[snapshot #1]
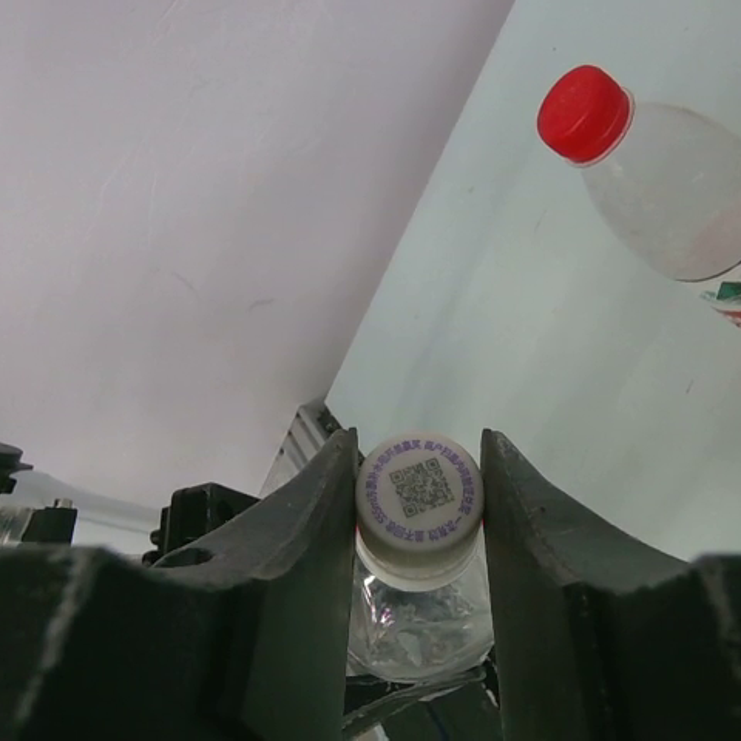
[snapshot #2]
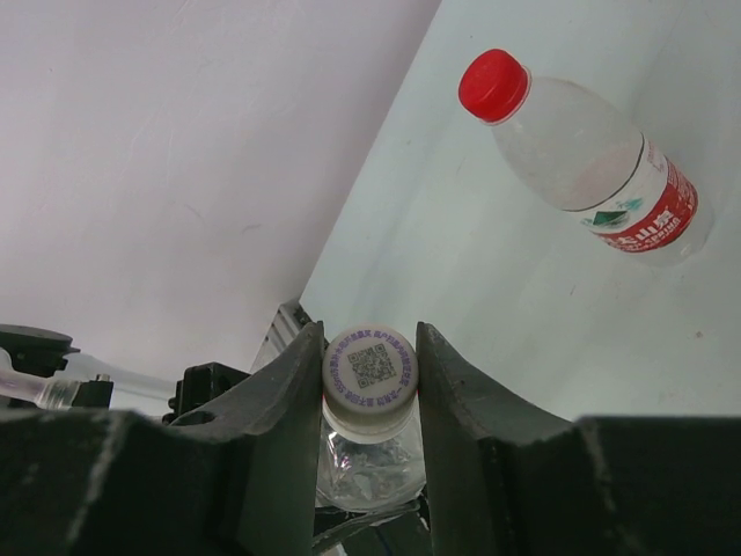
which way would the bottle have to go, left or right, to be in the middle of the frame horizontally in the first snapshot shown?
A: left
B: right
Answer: A
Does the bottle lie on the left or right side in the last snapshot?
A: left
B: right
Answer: B
